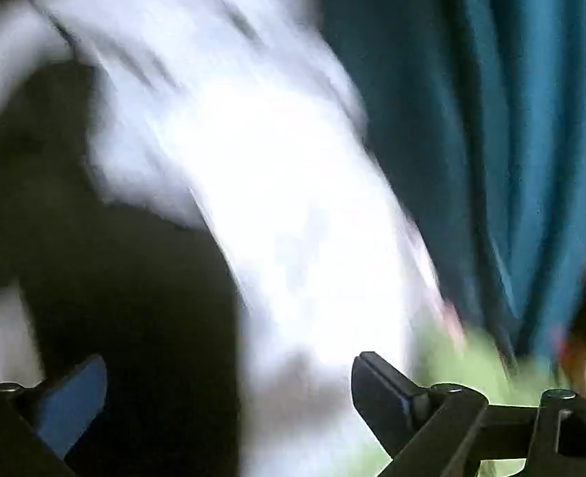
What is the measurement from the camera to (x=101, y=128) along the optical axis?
0.242 metres

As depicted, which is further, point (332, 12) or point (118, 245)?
point (332, 12)

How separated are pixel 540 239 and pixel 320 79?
22.4cm

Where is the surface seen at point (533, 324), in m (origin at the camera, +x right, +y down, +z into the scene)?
(0.225, 0.079, 0.445)

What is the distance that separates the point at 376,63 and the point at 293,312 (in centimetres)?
16.4

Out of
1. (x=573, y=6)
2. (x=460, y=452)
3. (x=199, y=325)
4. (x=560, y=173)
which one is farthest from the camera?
(x=560, y=173)

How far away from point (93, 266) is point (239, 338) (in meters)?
0.071

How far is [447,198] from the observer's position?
1.102 feet

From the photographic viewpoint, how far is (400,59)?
0.284 m

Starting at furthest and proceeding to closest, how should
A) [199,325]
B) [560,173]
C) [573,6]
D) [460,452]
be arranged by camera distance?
[560,173], [573,6], [199,325], [460,452]

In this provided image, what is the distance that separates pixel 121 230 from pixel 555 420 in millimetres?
190

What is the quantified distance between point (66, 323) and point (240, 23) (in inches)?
7.38

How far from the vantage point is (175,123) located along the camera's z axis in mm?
238

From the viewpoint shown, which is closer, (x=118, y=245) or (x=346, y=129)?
(x=118, y=245)

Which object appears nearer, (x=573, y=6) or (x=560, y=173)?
(x=573, y=6)

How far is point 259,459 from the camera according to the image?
221mm

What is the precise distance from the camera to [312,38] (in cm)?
31.2

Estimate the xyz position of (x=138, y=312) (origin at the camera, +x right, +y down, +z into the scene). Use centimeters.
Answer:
(-6.5, 3.1, 21.2)

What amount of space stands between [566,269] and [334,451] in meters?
0.269

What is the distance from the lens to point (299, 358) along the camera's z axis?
22.8cm

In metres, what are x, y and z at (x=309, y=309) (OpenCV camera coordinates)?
(0.008, 0.031, 0.232)

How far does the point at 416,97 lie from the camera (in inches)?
11.63

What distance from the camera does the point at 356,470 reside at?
0.779 feet
